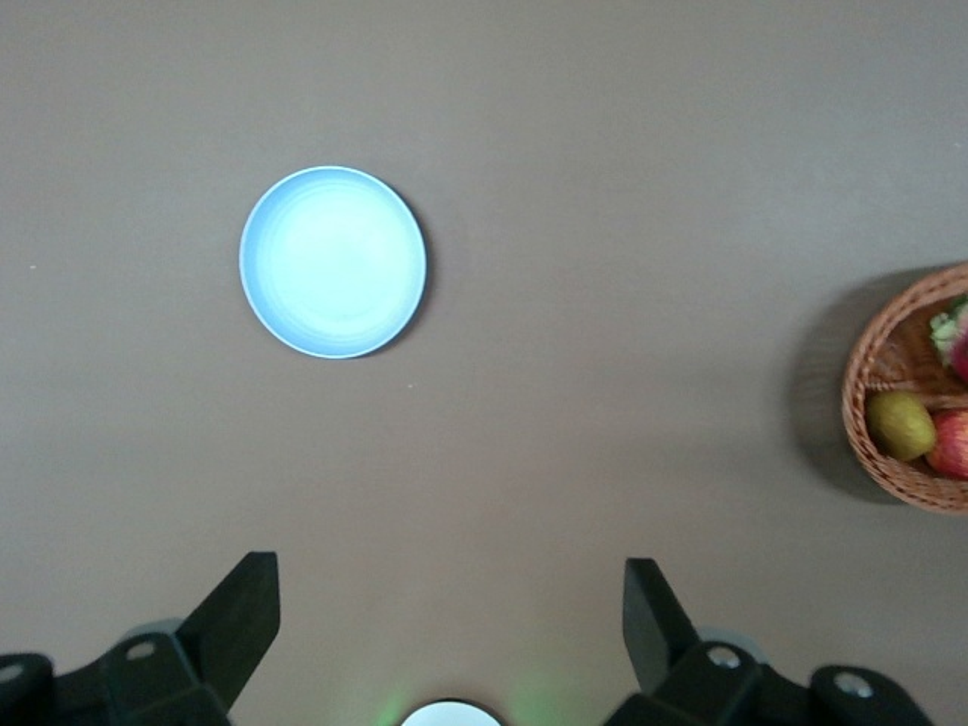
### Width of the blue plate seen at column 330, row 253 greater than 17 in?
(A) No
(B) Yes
(A) No

